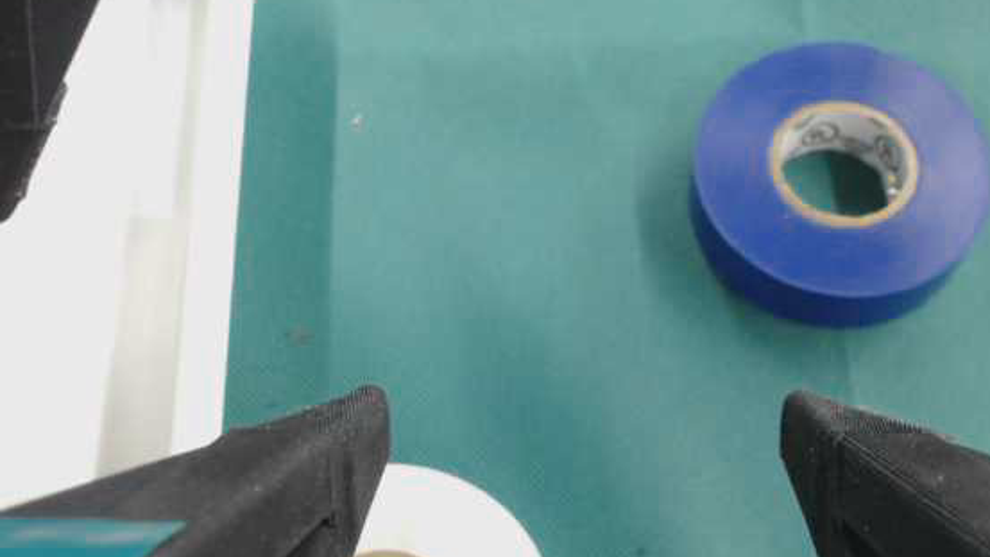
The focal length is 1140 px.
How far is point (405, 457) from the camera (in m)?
0.274
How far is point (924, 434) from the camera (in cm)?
13.5
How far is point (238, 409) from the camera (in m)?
0.278
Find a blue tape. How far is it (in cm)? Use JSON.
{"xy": [817, 267], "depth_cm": 27.3}
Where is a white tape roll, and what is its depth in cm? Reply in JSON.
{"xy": [435, 532], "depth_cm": 24.8}
